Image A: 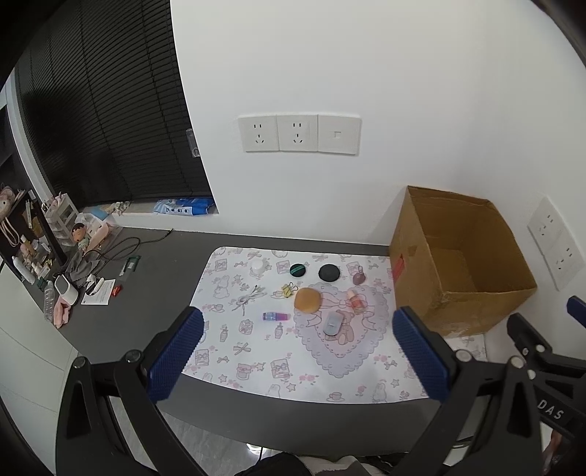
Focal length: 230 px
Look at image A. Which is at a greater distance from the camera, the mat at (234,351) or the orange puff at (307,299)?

The orange puff is further.

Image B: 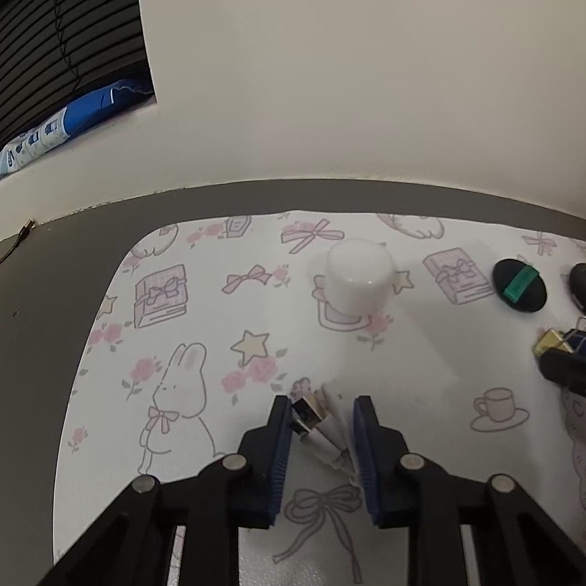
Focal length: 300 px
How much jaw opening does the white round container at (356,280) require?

About 1.4 in across.

